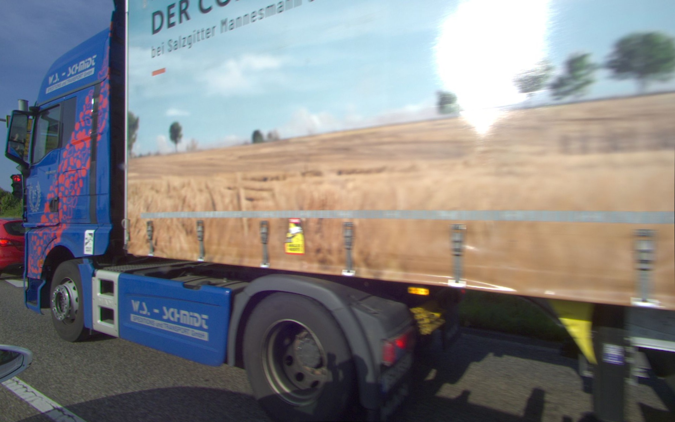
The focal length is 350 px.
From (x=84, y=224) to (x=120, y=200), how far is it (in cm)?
54

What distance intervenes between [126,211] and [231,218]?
146cm

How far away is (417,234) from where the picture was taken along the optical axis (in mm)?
2440

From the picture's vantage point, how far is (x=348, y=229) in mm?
2678

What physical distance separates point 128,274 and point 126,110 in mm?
1636

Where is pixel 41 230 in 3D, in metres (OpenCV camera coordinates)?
(-3.94, 0.17, 4.59)

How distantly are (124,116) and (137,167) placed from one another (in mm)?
1287

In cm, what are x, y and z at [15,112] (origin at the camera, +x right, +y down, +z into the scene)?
(-430, -135, 460)

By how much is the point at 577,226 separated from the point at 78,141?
497 centimetres

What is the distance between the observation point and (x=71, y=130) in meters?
4.18

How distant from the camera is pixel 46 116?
189 inches

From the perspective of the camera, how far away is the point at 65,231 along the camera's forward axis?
421cm

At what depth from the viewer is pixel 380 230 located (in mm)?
2516

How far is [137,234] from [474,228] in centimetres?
300

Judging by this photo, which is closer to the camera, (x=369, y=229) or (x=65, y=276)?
(x=369, y=229)

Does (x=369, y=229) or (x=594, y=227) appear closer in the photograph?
(x=594, y=227)

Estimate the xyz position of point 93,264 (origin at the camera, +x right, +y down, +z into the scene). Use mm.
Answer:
(-2839, 533, 4011)

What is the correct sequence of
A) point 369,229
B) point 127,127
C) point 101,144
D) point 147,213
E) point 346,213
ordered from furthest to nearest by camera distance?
point 127,127 → point 101,144 → point 147,213 → point 369,229 → point 346,213

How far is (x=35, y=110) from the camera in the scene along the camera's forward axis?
190 inches

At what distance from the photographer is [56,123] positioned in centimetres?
460

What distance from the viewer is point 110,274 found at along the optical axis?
3621mm

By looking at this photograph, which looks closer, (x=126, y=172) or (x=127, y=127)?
(x=126, y=172)

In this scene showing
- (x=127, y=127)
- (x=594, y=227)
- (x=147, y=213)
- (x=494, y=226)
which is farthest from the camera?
(x=127, y=127)
